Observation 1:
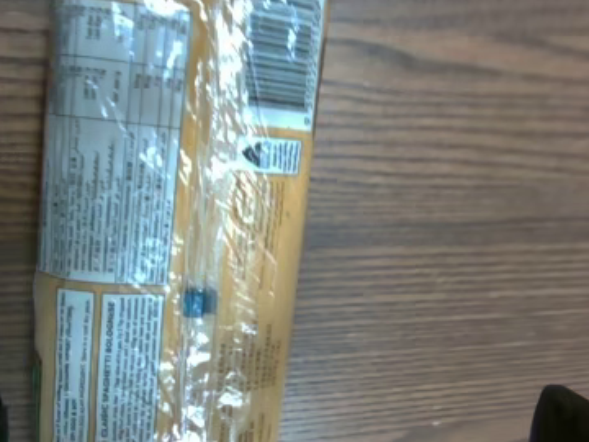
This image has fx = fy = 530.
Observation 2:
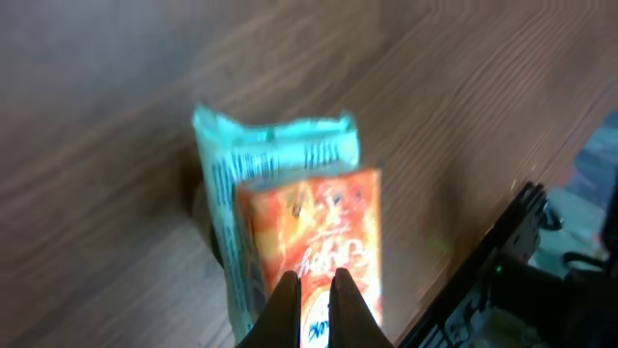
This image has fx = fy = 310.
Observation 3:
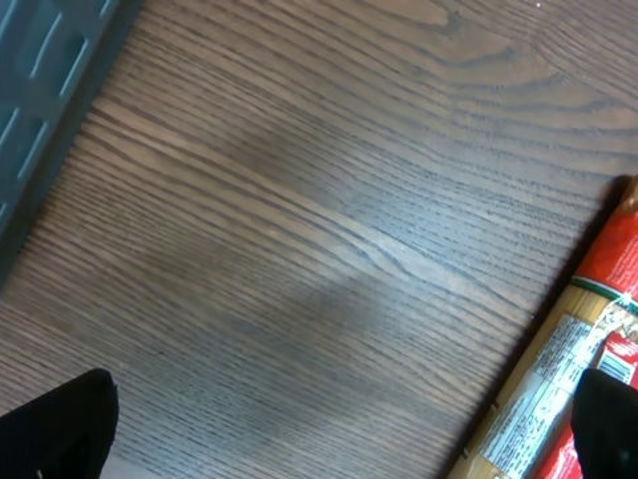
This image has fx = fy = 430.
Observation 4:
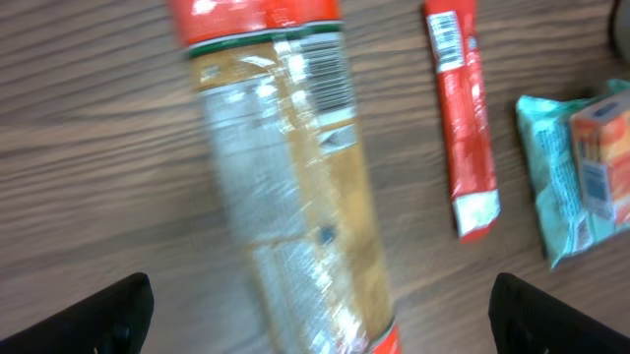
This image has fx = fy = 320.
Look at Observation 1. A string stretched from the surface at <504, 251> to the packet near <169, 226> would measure 5.6 inches.
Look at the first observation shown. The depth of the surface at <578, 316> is 9.5 inches.
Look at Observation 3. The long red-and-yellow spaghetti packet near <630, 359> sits 7.5 inches from the camera.
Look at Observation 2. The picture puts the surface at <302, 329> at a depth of 5.0 inches.
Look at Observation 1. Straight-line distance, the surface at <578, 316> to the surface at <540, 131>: 3.4 inches.
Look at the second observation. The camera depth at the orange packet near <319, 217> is 4.8 inches.
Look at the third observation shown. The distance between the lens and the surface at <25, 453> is 2.8 inches.
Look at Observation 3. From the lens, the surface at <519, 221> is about 8.9 inches away.
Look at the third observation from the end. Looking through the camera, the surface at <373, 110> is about 11.3 inches away.
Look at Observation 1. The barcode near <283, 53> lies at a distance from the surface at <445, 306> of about 4.9 inches.
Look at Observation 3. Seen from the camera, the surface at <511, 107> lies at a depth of 8.9 inches.
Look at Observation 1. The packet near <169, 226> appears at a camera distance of 6.2 inches.
